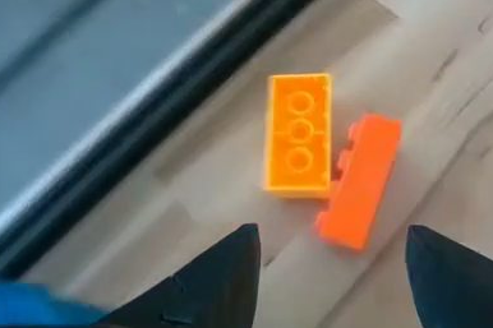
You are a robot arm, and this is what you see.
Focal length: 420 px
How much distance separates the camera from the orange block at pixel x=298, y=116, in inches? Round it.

I'd say 9 in.

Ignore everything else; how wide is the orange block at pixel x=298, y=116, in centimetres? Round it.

Just about 3 cm.

